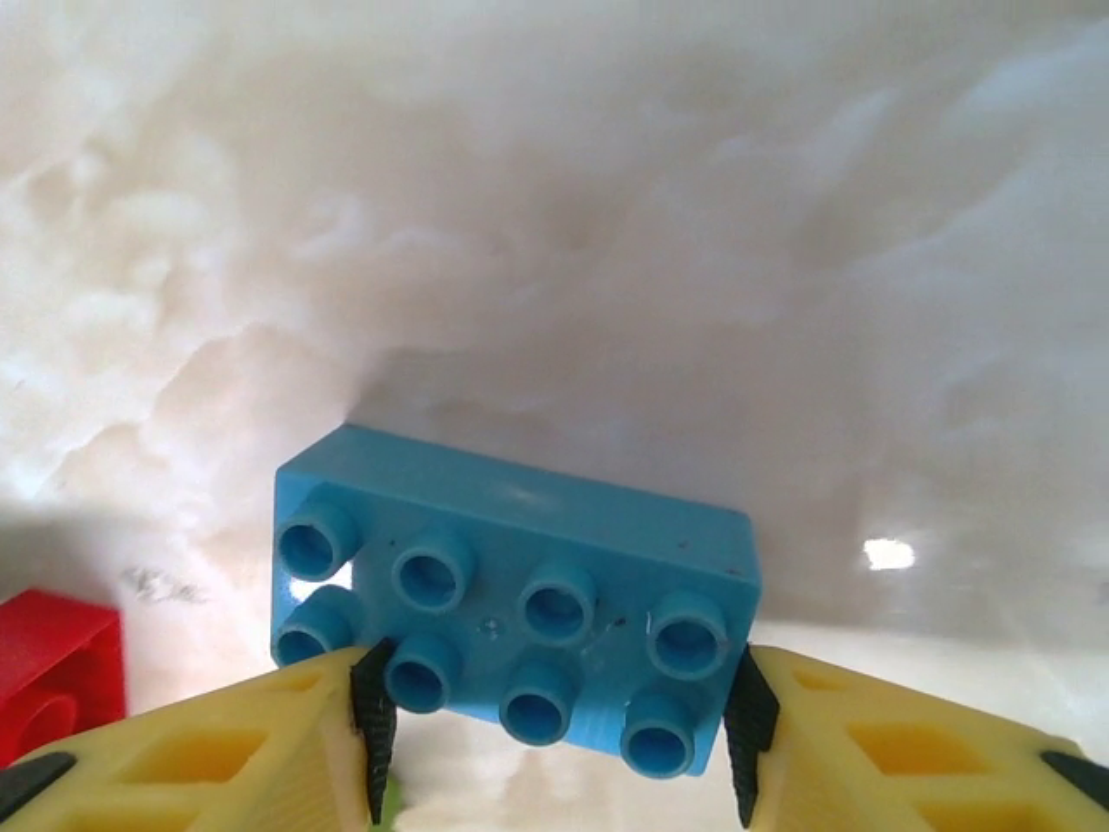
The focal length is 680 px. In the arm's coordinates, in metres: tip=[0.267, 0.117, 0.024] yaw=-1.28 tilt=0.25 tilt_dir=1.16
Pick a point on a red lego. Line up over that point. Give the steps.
Red lego: at (59, 642)
Where the gripper would land: (559, 681)
Offset right in the picture ≈ -0.088 m
Offset up in the picture ≈ -0.009 m, ignoring height (the point only appears above the landing spot because of the viewpoint)
Picture right, in the arm's axes = (cos(yaw), sin(yaw)) = (cos(-1.28), sin(-1.28)) = (0.287, -0.958)
Picture up, in the arm's axes = (-sin(yaw), cos(yaw)) = (0.958, 0.287)
Move = offset right · picture right + offset up · picture up = -0.088 · (0.287, -0.958) + (-0.009) · (0.958, 0.287) = (-0.034, 0.082) m
Goal = tip + move = (0.267, 0.117) + (-0.034, 0.082) = (0.233, 0.199) m
Distance to move = √((-0.034)² + 0.082²) = 0.089 m
Lined up before moving (within 0.02 m)? 0.089 ≥ 0.02, so no
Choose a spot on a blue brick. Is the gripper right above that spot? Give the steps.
Blue brick: at (557, 607)
Where the gripper would land: (559, 681)
Offset right in the picture ≈ 0.001 m
Offset up in the picture ≈ 0.012 m
Picture right, in the arm's axes = (cos(yaw), sin(yaw)) = (cos(-1.28), sin(-1.28)) = (0.287, -0.958)
Picture up, in the arm's axes = (-sin(yaw), cos(yaw)) = (0.958, 0.287)
Move = offset right · picture right + offset up · picture up = 0.001 · (0.287, -0.958) + 0.012 · (0.958, 0.287) = (0.012, 0.002) m
Goal = tip + move = (0.267, 0.117) + (0.012, 0.002) = (0.279, 0.119) m
Distance to move = √(0.012² + 0.002²) = 0.012 m
Lined up (within 0.02 m)? 0.012 < 0.02, so yes
